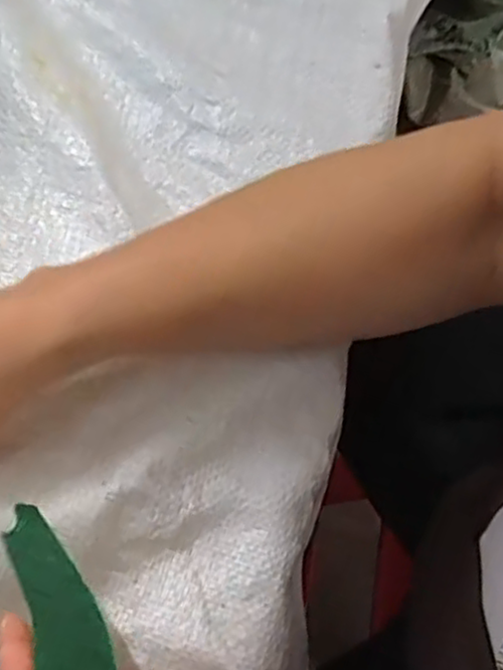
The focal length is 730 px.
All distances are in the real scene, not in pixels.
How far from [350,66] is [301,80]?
0.028m

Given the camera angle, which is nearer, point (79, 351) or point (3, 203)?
point (79, 351)

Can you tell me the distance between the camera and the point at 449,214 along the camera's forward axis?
27.7cm

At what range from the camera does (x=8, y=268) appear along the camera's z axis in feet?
1.112

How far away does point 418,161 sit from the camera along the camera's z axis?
0.284 metres

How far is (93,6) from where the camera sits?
15.46 inches

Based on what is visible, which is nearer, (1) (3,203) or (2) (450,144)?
(2) (450,144)

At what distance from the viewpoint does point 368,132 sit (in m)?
0.385

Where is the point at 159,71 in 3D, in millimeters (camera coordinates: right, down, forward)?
(-48, -133, 381)

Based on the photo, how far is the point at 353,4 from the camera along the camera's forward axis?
0.410m

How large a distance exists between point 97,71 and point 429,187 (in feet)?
0.641

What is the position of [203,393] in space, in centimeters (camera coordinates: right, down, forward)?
(-2.2, 2.6, 31.5)

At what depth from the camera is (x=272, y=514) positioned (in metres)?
0.310

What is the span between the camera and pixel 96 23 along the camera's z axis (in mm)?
390

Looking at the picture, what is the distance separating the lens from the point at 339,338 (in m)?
0.312

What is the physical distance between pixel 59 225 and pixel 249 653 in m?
0.211

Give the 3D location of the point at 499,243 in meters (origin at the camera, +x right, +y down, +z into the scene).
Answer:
(0.092, -0.033, 0.285)

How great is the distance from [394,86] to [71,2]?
0.176 meters

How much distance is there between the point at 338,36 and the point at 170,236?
192 millimetres

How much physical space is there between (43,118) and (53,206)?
0.148 feet
